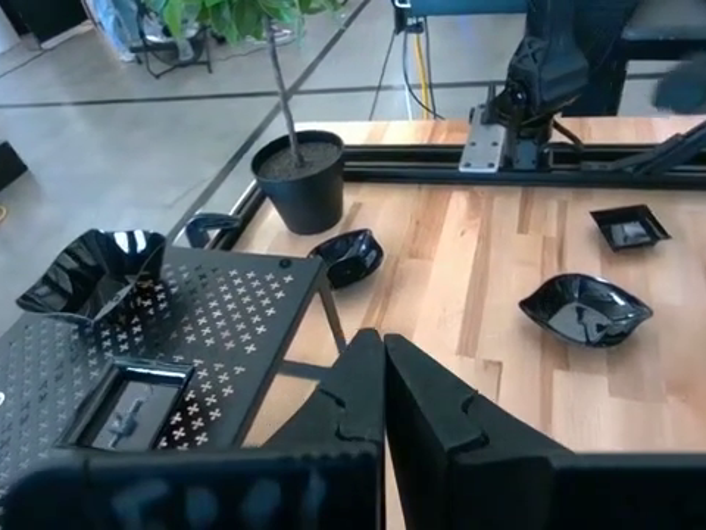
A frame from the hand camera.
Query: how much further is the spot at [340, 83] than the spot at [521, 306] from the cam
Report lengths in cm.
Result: 262.3 cm.
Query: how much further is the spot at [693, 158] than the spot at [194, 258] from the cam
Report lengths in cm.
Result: 18.7 cm.
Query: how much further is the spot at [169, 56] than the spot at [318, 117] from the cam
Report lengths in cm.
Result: 103.2 cm.
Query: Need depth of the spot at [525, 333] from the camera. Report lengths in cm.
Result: 46.1 cm.
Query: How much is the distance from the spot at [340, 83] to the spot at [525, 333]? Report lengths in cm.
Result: 290.5 cm.
